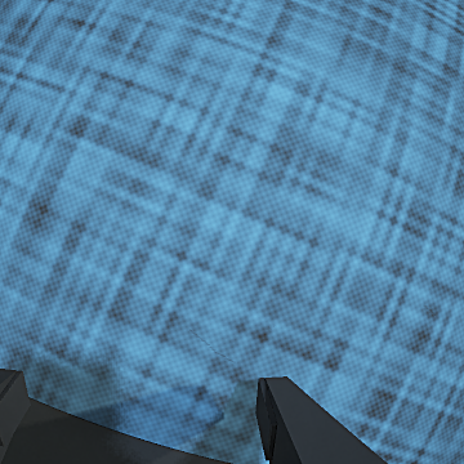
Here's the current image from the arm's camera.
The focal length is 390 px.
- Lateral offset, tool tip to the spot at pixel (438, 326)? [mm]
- I'd say 97 mm to the right.
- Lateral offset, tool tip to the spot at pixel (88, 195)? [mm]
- I'd say 18 mm to the left.
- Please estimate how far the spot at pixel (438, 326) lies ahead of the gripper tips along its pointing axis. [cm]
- Approximately 1.1 cm.
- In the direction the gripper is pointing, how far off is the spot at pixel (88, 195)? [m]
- 0.030 m from the fingertips.
